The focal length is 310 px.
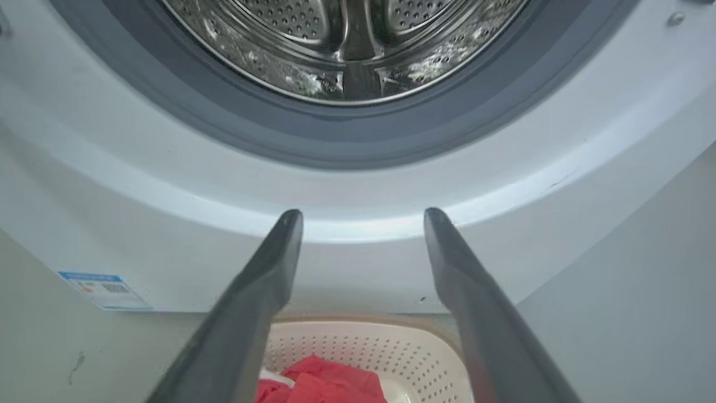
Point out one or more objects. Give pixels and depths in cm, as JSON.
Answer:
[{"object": "clothes", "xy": [327, 398], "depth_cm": 31.6}, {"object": "drum", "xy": [347, 33], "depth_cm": 54.1}]

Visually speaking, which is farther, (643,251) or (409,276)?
(643,251)

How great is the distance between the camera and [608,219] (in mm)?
295

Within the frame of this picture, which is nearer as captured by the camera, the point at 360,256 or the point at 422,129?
the point at 422,129

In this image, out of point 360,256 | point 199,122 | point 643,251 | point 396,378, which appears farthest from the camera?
point 643,251

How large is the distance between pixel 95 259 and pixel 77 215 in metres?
0.080

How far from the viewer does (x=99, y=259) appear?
0.327m

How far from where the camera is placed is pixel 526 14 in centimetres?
21.7

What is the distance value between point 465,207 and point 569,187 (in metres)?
0.088

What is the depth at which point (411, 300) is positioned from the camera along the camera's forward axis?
42.5 cm

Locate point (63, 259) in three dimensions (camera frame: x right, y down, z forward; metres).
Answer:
(-0.312, 0.062, 0.326)

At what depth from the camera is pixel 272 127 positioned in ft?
0.778

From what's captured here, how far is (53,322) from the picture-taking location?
0.438 m

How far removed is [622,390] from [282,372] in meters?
0.517

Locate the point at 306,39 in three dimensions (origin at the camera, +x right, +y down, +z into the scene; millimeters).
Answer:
(-92, -286, 545)

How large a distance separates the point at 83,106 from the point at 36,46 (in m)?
0.043

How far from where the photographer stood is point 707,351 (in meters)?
0.498

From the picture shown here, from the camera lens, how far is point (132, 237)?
0.972 ft
